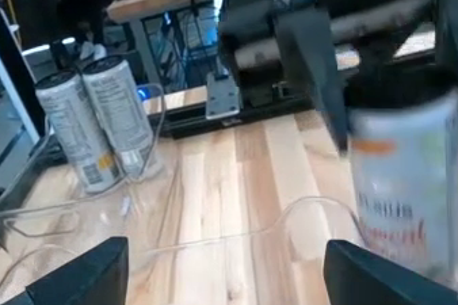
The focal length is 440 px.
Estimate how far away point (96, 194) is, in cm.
54.1
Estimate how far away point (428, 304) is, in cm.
7.1
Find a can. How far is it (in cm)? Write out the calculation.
Position in the image: (60, 91)
Opposite edges: (59, 140), (98, 124)
Size in the image = √((98 - 59)² + (140 - 124)²) = 42 px
True size ≈ 5.6 cm
Depth = focal length · true size / size in the image = 440 · 5.6 / 42 = 58.7 cm
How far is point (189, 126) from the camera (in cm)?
69.9
